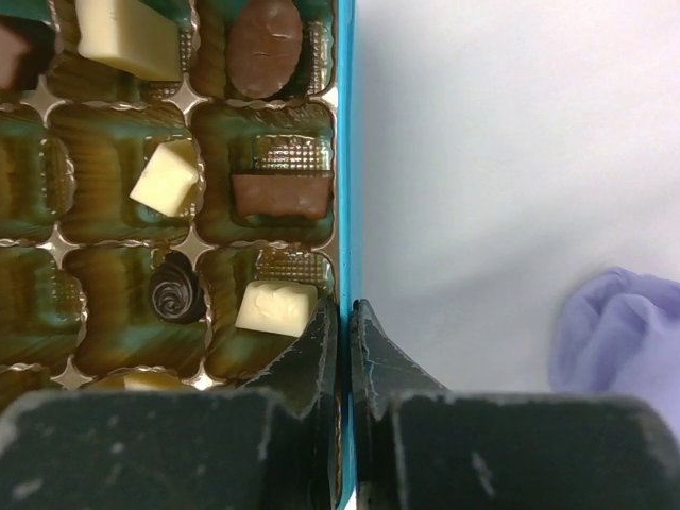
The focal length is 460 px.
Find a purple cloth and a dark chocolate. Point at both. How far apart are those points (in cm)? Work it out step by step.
Purple cloth: pixel (648, 345), depth ≈ 14.9 cm
Dark chocolate: pixel (175, 292), depth ≈ 16.2 cm
Gap in the image plane ≈ 16.0 cm
Depth gap = 16.2 − 14.9 = 1.3 cm
Distance = √(gap in the image plane² + depth gap²) = √(16.0² + 1.3²) = 16.1 cm
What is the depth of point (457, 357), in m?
0.213
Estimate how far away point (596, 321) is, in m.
0.196
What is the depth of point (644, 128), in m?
0.202
